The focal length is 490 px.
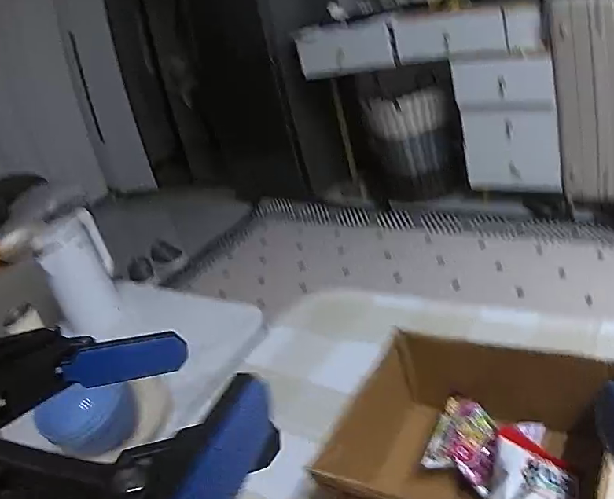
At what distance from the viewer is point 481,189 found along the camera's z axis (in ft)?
5.951

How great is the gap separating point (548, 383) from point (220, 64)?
89.53 inches

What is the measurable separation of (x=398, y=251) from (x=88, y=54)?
8.995 feet

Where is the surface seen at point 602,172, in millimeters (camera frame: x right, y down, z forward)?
(1015, -280, 1437)

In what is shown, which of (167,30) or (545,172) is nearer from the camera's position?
(545,172)

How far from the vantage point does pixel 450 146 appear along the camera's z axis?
1915 mm

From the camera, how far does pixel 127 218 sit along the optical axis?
3.039m

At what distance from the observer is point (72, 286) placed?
1016 millimetres

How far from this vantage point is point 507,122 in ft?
5.215

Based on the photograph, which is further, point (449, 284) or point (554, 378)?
point (449, 284)

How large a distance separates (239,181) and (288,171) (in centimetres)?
43.0

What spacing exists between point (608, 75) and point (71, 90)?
355.0cm

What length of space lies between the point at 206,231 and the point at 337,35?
116.4cm

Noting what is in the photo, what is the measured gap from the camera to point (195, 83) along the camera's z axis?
2551 mm

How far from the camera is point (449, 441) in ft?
1.217

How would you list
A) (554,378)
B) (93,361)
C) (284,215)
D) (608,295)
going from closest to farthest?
(93,361) < (554,378) < (608,295) < (284,215)

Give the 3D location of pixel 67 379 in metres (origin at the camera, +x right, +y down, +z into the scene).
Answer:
(-0.101, 0.051, 0.175)

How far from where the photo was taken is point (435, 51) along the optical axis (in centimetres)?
160.3

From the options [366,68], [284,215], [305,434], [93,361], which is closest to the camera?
[93,361]

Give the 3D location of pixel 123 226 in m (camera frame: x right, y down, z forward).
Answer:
(-1.183, -0.142, 2.921)

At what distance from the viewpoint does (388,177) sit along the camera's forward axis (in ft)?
6.741

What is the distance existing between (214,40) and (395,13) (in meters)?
0.982
